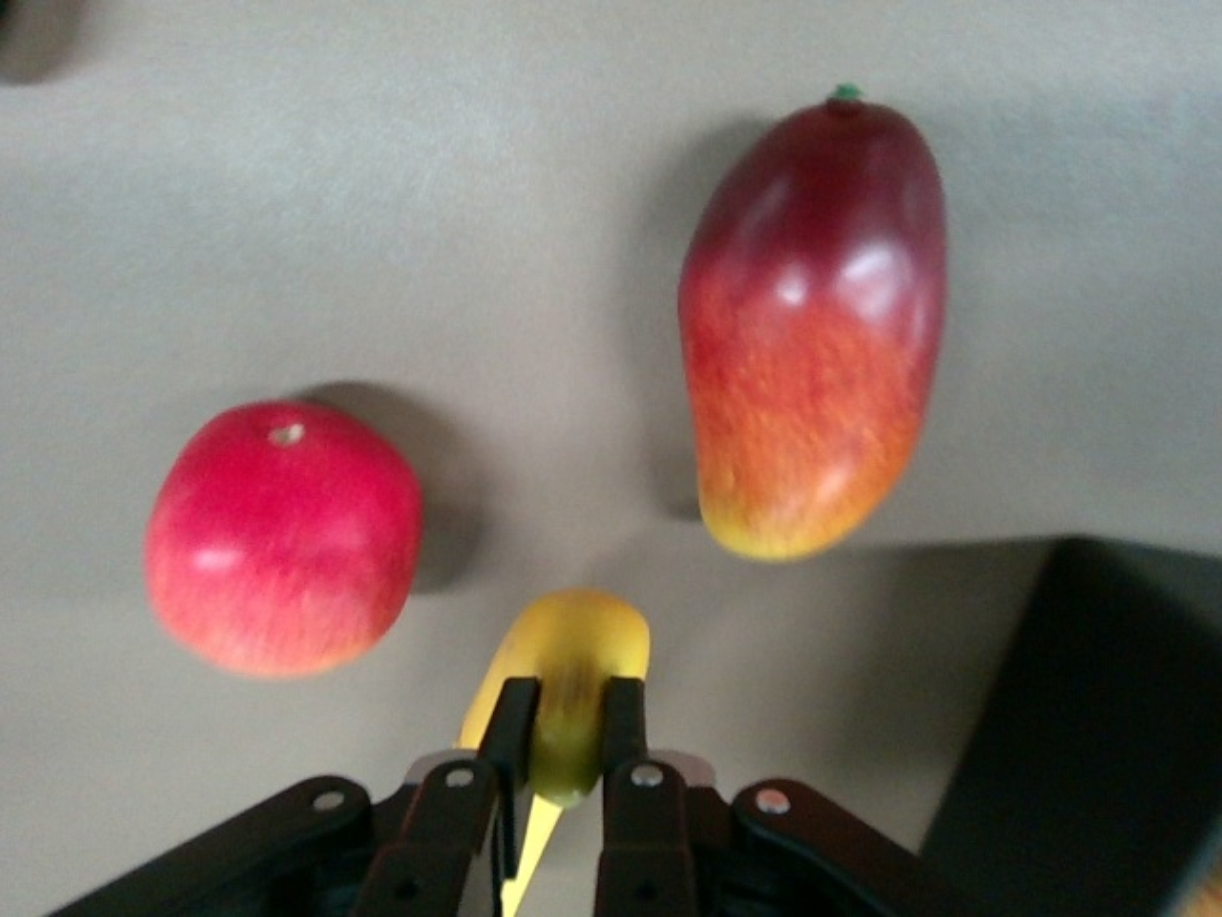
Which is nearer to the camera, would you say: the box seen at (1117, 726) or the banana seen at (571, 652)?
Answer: The banana.
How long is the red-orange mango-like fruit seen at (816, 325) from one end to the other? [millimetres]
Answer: 113 mm.
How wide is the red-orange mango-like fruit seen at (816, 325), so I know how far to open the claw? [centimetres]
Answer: 6.4 cm.
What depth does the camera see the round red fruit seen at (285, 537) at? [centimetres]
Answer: 18.7 cm.
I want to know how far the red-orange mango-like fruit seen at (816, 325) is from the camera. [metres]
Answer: 0.171 m.
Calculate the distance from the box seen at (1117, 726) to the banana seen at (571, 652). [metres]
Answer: 0.157 m.
